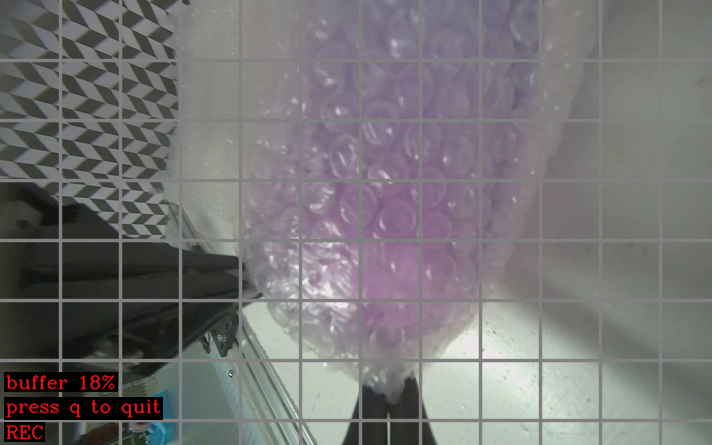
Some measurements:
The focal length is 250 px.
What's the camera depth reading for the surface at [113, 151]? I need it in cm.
46.5 cm.
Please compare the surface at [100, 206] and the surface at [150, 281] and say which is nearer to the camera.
The surface at [150, 281].
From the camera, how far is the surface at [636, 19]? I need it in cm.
9.8 cm.
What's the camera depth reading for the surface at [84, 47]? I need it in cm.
40.3 cm.
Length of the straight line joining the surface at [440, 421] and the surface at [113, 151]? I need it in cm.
65.5 cm.
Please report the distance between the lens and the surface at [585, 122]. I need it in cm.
10.8 cm.
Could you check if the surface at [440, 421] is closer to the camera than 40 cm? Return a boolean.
True
